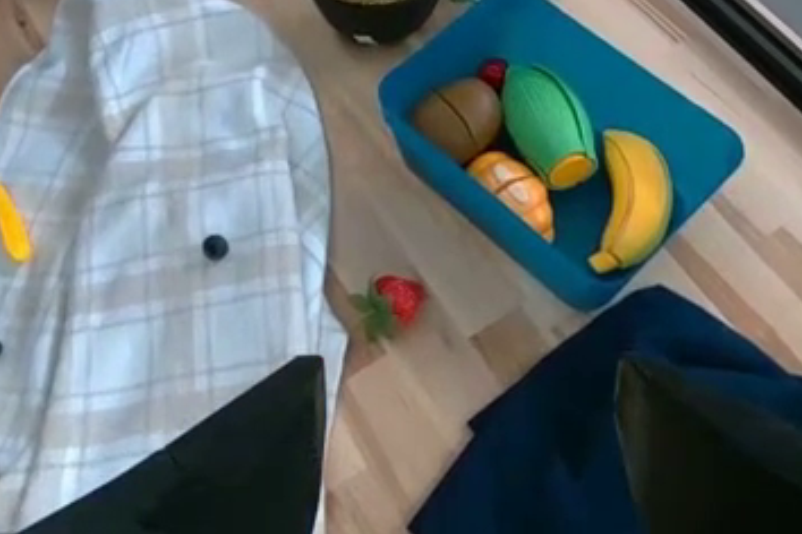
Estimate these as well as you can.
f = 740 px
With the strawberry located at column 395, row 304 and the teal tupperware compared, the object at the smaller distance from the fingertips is the strawberry.
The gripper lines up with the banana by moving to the right.
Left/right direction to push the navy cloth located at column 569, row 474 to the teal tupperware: right.
